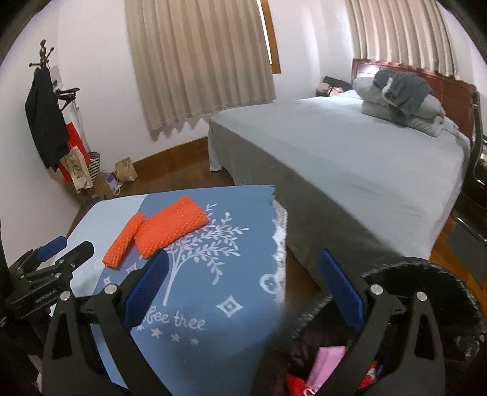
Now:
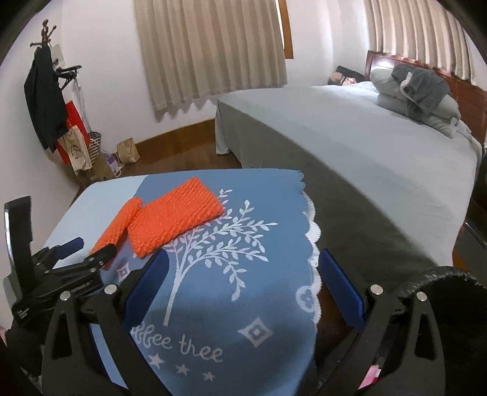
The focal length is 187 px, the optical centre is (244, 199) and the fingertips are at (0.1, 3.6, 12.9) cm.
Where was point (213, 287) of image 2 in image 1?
[199, 276]
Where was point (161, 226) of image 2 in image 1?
[160, 234]
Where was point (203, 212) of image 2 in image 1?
[192, 222]
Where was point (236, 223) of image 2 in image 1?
[218, 230]
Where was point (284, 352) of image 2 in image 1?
[250, 322]
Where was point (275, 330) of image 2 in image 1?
[243, 304]
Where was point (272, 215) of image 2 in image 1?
[246, 223]
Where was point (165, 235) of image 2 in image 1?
[164, 240]
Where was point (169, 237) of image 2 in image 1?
[167, 242]
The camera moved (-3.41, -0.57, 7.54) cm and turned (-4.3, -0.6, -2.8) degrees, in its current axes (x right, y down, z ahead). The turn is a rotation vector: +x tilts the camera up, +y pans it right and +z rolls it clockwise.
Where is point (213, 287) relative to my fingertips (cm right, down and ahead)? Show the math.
In image 1: (199, 276)
Lens distortion: small
Corrected for the turn = (199, 276) rotated by (4.3, 0.6, 2.8) degrees = (199, 258)
Disparity in y = 258 - 287 = -29 px
Pixels from centre = 258 - 199 = 59 px
Depth = (focal length * move down - pixels from centre * move ahead) / disparity = (187 * (-0.57) - 59 * 7.54) / (-29) = (-106.59 - 444.86) / (-29) = -551.45 / (-29) = 19.0 cm
Right of the camera: about -3.5 cm
Down from the camera: about 9.7 cm
Offset = (right, down, depth) - fingertips = (-3.5, 9.7, 19.0) - (0.1, 3.6, 12.9) = (-3.6, 6.1, 6.1) cm
Between the fingers? no
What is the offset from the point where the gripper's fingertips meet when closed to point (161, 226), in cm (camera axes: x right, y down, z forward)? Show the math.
In image 1: (160, 234)
Lens distortion: small
Corrected for the turn = (160, 234) rotated by (4.3, 0.6, 2.8) degrees = (162, 216)
Disparity in y = 216 - 226 = -10 px
Pixels from centre = 216 - 199 = 17 px
Depth = (focal length * move down - pixels from centre * move ahead) / disparity = (187 * (-0.57) - 17 * 7.54) / (-10) = (-106.59 - 128.18) / (-10) = -234.77 / (-10) = 23.5 cm
Right of the camera: about -11.4 cm
Down from the camera: about 3.6 cm
Offset = (right, down, depth) - fingertips = (-11.4, 3.6, 23.5) - (0.1, 3.6, 12.9) = (-11.5, 0.0, 10.6) cm
Between the fingers? no
